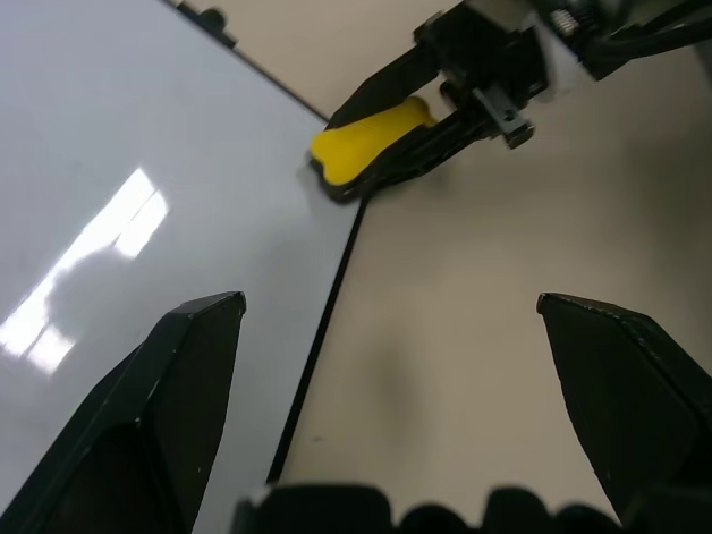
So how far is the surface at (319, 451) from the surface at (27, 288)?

approx. 114 millimeters

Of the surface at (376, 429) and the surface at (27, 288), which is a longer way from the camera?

the surface at (376, 429)

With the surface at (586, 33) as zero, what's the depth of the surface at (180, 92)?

approx. 35 millimeters

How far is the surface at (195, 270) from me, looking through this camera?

approx. 177 millimeters

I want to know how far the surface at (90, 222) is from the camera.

approx. 162 millimeters

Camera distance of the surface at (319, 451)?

approx. 168 millimeters

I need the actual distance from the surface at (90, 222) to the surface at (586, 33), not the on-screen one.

approx. 205 millimeters

